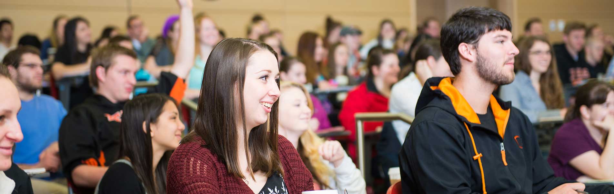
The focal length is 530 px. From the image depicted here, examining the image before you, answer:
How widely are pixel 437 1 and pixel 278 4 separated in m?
3.85

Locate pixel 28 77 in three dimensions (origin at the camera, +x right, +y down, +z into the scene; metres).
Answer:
(-1.74, -0.12, 3.31)

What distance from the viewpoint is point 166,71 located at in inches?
114

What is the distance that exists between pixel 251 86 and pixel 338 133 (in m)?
2.30

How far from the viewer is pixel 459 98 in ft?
6.34

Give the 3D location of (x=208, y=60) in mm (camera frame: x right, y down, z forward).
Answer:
(-296, -108, 1596)

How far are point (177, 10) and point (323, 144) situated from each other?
6.04 m

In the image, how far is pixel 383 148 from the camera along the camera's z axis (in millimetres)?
3566

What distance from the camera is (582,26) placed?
670cm

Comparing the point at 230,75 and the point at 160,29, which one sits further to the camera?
the point at 160,29

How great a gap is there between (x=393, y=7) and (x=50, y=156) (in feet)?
24.9

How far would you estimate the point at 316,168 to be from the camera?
2.58 metres

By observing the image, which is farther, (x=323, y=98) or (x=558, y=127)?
(x=323, y=98)

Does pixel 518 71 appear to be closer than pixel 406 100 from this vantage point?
No

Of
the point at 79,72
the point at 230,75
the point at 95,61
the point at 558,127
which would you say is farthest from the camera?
the point at 79,72

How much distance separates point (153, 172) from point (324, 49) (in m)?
4.41

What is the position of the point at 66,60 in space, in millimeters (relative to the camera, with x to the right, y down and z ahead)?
(-2337, -352, 5148)

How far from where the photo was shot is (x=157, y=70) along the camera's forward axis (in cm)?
510

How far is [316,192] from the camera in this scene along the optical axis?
1.50m

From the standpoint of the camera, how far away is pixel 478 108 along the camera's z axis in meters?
2.01

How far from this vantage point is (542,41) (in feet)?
13.6

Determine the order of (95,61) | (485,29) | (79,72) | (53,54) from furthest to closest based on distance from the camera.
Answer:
(53,54), (79,72), (95,61), (485,29)

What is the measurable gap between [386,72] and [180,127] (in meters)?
2.51
